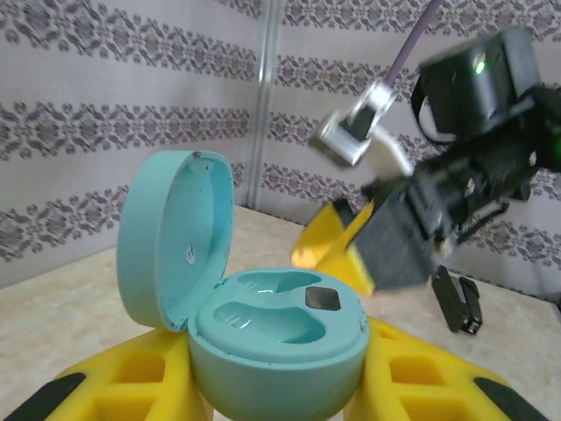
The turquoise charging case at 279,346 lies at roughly 6.3 centimeters from the camera.
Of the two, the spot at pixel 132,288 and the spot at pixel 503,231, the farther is the spot at pixel 503,231.
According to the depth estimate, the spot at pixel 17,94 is 41.0 centimeters from the camera.
